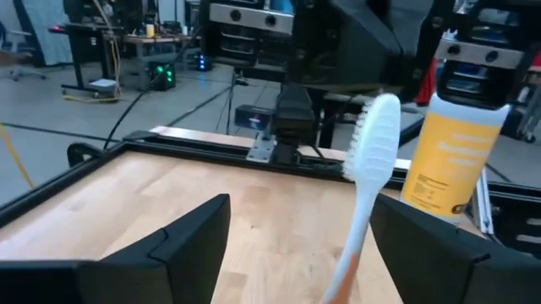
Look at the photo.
1. does the gripper need to shift left to line up with the toothbrush located at (370,156)
(yes/no)
No.
2. in the cam frame, jaws up or down toward the toothbrush located at (370,156)
Tell me briefly.
The gripper should go up.
